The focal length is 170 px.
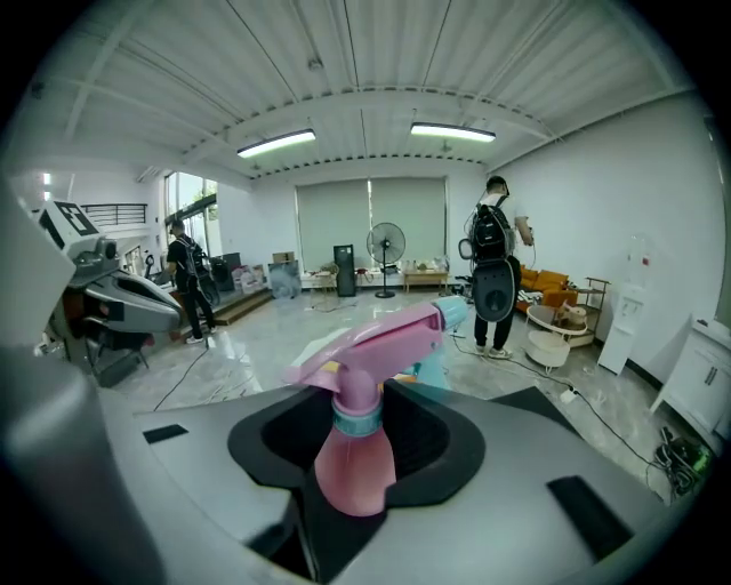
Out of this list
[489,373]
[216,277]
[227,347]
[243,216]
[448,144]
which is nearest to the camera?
[489,373]

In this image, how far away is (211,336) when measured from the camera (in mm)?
1923

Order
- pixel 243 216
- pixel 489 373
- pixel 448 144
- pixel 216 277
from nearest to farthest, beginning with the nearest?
pixel 489 373
pixel 448 144
pixel 216 277
pixel 243 216

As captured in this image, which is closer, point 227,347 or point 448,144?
point 227,347

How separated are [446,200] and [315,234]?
3042 millimetres

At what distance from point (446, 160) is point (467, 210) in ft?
3.945

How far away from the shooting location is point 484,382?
1.151 m

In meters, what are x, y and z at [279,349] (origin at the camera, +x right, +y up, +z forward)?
(-0.961, -0.637, 1.753)

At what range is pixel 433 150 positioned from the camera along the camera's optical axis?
2643 millimetres

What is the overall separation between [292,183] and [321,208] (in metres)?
0.890

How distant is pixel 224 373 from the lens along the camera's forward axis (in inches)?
51.46

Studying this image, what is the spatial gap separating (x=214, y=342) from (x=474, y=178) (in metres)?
5.598

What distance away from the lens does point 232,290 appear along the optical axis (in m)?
3.321

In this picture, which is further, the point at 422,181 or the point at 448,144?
the point at 422,181

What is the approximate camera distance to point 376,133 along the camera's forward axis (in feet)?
7.161

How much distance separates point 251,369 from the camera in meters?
1.402

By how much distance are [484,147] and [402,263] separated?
2.905 metres

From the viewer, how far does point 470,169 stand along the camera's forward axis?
2.994m

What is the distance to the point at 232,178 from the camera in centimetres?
267.8

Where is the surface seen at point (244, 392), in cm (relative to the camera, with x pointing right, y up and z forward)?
(-98.4, -82.2, 112.1)

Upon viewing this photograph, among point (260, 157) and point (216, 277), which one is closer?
point (260, 157)

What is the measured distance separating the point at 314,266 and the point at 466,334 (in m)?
3.399

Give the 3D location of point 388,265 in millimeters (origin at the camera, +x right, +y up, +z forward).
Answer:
(515, 580, 3738)
